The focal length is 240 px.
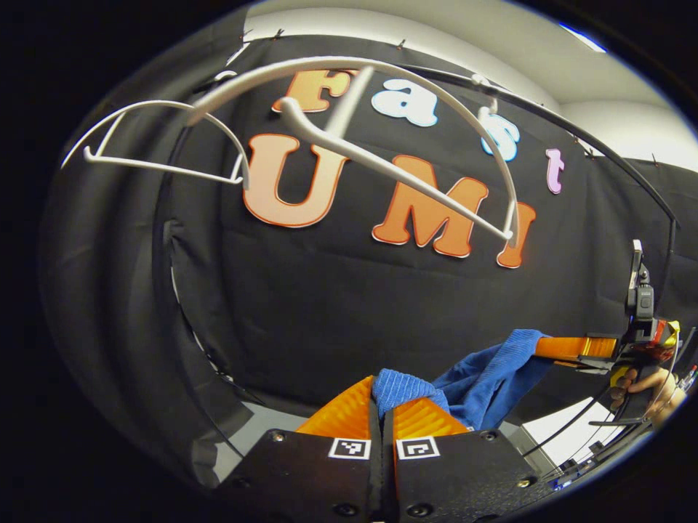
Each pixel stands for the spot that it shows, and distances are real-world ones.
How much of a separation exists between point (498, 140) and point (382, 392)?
927 mm

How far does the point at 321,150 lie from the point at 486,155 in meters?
0.552

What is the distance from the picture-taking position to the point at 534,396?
0.741 m

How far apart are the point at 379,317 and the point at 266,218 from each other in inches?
20.17

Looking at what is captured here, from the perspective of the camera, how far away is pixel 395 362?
822 mm

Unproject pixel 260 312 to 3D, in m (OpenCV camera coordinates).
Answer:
(-0.311, 0.197, 0.748)

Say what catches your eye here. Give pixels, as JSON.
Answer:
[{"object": "black rail", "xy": [574, 127]}, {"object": "blue corduroy jacket", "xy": [483, 374]}]

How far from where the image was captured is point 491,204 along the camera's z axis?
0.663 m

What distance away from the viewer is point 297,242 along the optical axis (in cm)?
67.4

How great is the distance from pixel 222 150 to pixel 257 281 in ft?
1.609

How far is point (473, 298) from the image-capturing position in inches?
30.03

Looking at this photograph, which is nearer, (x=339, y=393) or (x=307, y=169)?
(x=307, y=169)

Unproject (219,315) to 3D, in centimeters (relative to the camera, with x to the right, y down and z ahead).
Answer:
(-51.1, 23.2, 78.4)

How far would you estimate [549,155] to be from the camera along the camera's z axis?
0.606 metres

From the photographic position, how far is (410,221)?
2.241 feet

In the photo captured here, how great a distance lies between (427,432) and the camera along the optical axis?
65 millimetres

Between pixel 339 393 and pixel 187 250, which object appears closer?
pixel 187 250

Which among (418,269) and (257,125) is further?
(418,269)
